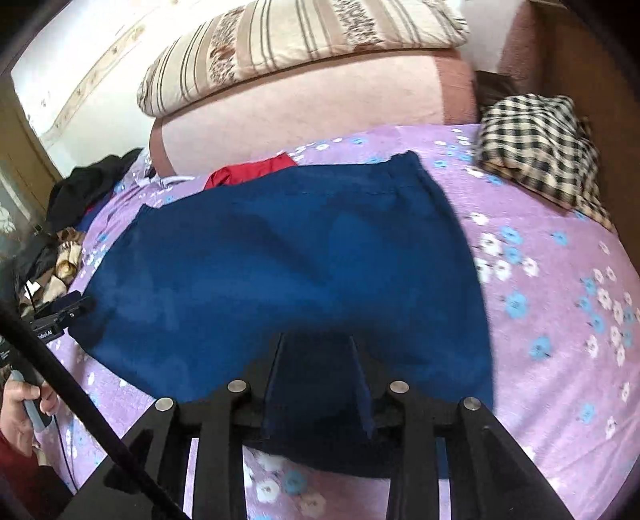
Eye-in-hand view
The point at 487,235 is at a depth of 19.6 cm.
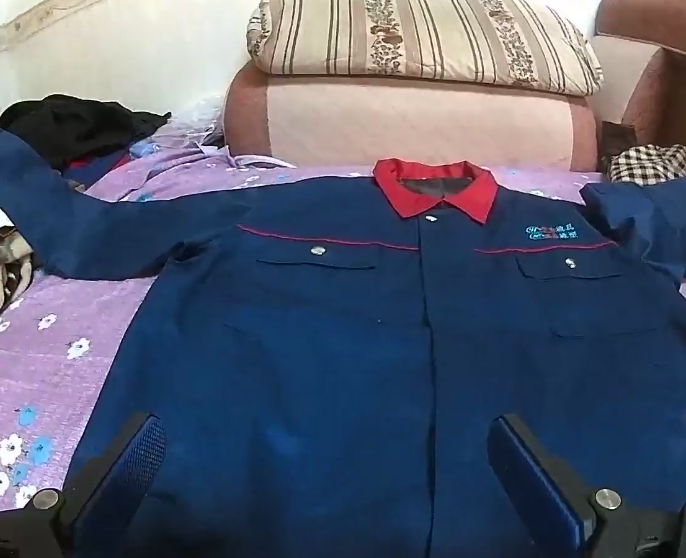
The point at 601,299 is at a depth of 30.1 cm.
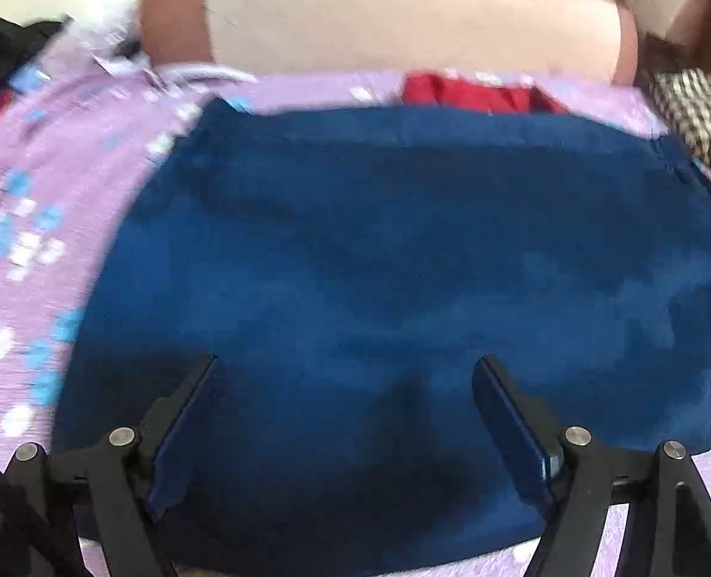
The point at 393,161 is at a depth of 23.4 cm.
